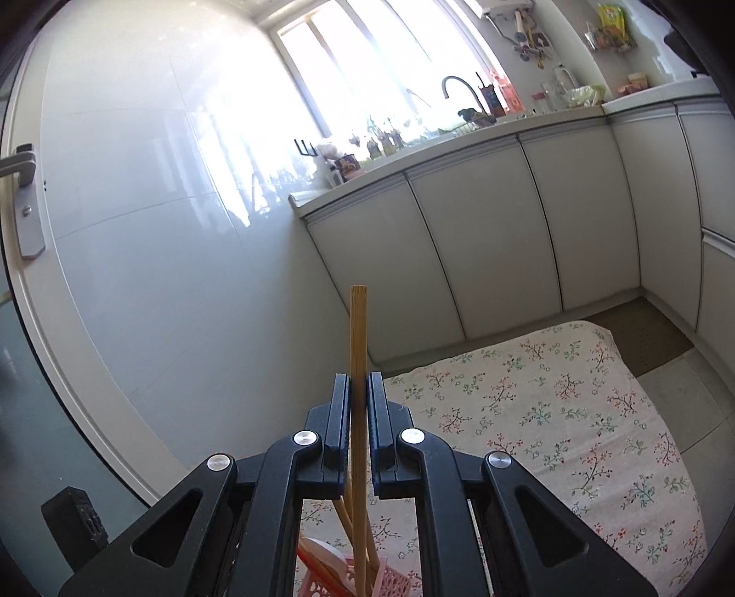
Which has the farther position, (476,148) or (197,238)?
(476,148)

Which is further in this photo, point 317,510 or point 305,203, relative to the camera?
point 305,203

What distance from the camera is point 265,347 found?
2.236 ft

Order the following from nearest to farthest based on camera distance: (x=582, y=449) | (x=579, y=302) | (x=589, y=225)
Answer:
(x=582, y=449) < (x=589, y=225) < (x=579, y=302)

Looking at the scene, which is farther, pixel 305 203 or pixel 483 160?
pixel 305 203

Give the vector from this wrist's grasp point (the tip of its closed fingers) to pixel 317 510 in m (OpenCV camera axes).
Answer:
(-0.066, 0.277, 0.227)

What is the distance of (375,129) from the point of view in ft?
4.266

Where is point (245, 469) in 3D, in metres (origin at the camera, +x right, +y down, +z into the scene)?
(-0.032, 0.045, 0.067)

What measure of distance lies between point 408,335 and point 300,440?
1.035m

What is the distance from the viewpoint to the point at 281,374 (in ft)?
2.301

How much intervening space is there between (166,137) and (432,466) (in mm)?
821

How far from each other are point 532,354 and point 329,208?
79.4cm

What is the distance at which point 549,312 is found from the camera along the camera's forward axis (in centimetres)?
87.6

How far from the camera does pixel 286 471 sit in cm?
6.3

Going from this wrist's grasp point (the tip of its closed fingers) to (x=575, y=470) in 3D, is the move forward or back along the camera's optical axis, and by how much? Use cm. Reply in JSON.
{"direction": "forward", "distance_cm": 10.3}

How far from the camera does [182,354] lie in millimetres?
464

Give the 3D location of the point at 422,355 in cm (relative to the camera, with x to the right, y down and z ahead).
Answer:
(25.6, 18.0, 110.8)

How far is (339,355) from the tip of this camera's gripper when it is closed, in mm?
863

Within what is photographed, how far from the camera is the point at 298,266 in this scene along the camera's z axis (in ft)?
2.962

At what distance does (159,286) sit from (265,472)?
538mm

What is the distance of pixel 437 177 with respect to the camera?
806 millimetres

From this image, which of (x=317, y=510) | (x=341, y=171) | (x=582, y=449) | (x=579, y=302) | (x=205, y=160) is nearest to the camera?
(x=582, y=449)

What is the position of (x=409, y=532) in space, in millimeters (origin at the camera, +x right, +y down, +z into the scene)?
(65, 285, 275)

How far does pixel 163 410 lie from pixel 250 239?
505 mm

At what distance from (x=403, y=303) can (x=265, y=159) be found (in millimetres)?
738

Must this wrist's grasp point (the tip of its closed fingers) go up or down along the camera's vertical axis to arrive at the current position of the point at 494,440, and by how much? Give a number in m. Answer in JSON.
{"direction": "down", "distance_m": 0.156}

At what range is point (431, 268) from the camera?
0.945 meters
